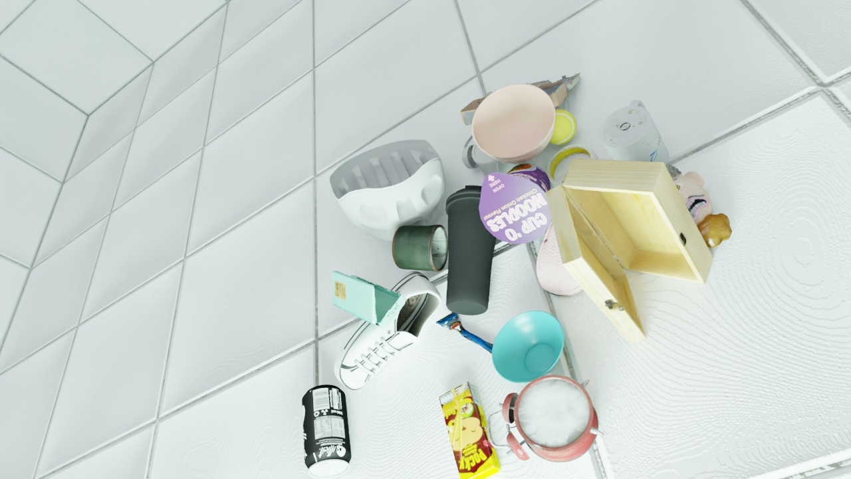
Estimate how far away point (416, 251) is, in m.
1.091
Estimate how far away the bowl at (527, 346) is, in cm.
94.1
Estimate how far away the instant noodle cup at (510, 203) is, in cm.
105.9
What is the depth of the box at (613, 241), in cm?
83.3
